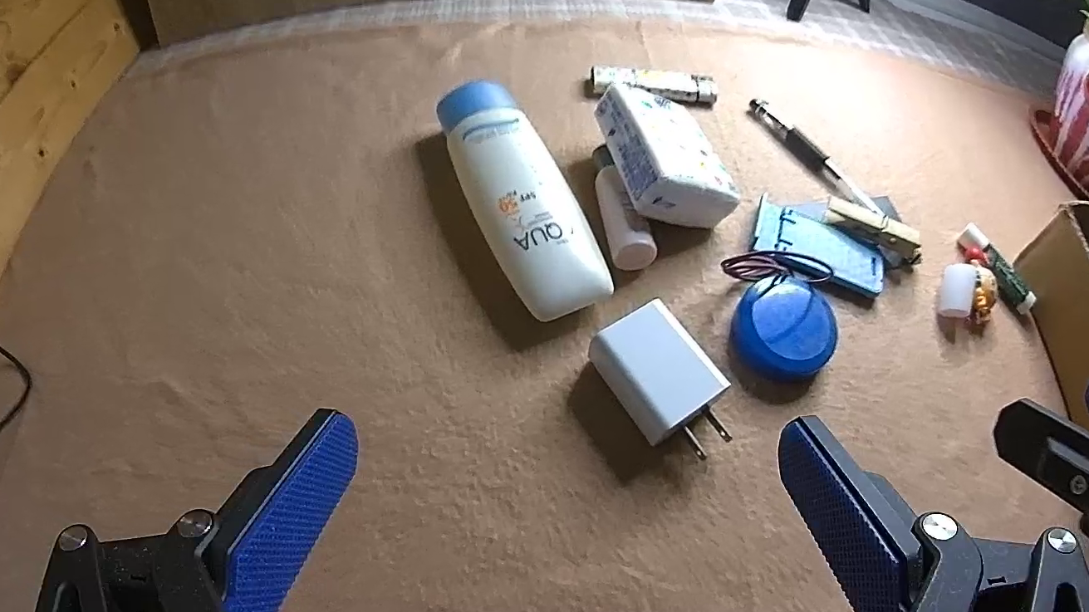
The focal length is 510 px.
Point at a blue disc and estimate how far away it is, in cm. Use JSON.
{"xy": [785, 333], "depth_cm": 20.8}
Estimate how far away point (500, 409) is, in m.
0.198
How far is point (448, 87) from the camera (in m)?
0.310
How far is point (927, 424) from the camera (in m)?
0.197
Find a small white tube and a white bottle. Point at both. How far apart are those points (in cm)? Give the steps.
Small white tube: pixel (961, 276), depth ≈ 22.6 cm
White bottle: pixel (522, 202), depth ≈ 22.6 cm
Gap across the image ≈ 24.3 cm
Depth gap = 22.6 - 22.6 = 0.0 cm
Straight-line distance = √(gap across the image² + depth gap²) = √(24.3² + 0.0²) = 24.3 cm
